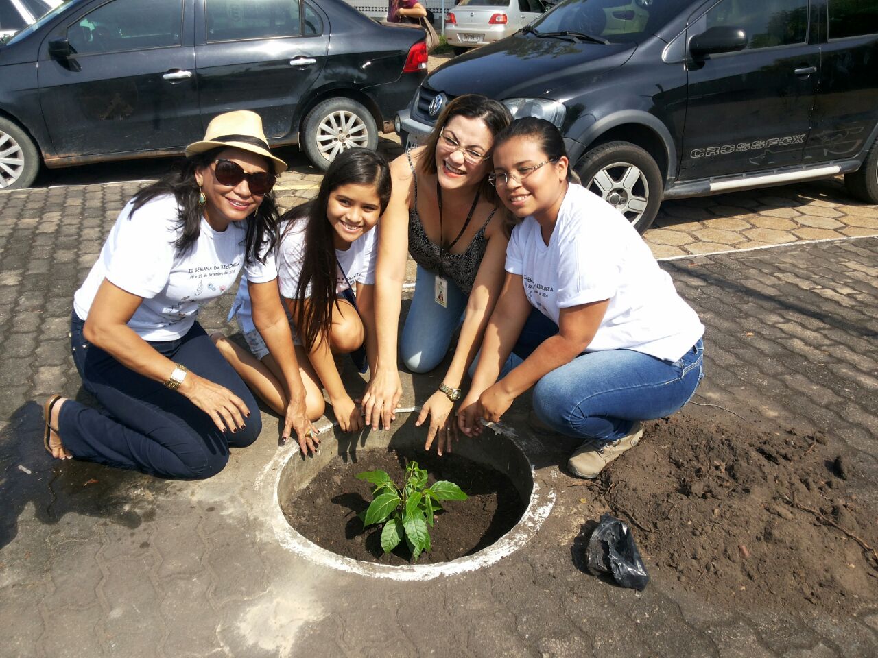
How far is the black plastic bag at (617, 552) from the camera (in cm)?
265.0
